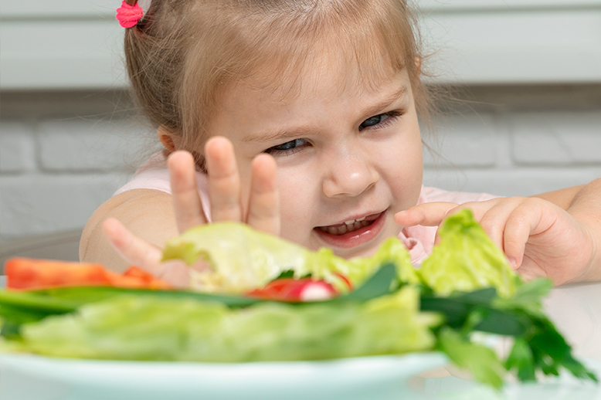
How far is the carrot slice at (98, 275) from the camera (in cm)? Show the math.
Opposite edges: (7, 285), (171, 286)
Actual size ~ 5.4 cm
Size in pixels = sqrt((171 - 7)**2 + (286 - 285)**2) = 164 px
Focal length ~ 2010 px
Distance = focal length * actual size / size in pixels = 2010 * 5.4 / 164 = 66.2 cm
